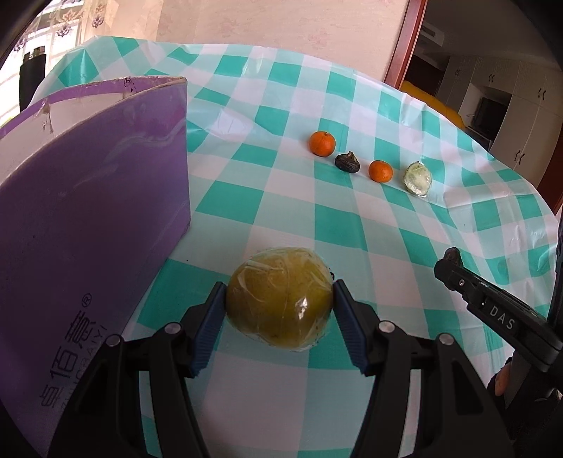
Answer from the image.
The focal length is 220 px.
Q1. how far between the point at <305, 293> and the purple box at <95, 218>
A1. 10.0 cm

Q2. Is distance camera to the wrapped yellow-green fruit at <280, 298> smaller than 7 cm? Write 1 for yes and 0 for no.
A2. 0

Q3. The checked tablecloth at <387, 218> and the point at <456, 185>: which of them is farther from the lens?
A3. the point at <456, 185>

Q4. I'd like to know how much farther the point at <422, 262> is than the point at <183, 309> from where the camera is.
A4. 8.3 cm

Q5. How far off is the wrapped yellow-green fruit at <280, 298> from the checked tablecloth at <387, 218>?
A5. 21.2 cm

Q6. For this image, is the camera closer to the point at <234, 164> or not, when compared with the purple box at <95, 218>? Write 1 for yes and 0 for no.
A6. 0

